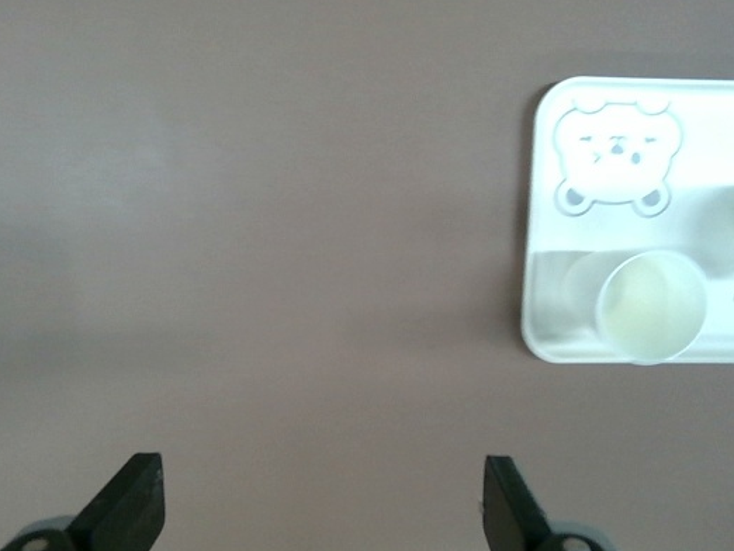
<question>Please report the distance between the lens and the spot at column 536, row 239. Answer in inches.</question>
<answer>Around 17.1 in.</answer>
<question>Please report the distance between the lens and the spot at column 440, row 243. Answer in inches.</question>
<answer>Around 17.1 in.</answer>
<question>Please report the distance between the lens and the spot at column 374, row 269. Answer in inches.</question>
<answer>Around 17.1 in.</answer>
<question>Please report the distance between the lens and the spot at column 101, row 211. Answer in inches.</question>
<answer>Around 16.5 in.</answer>
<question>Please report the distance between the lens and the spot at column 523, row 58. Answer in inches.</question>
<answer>Around 16.4 in.</answer>
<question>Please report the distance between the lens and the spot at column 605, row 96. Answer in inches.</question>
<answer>Around 16.5 in.</answer>
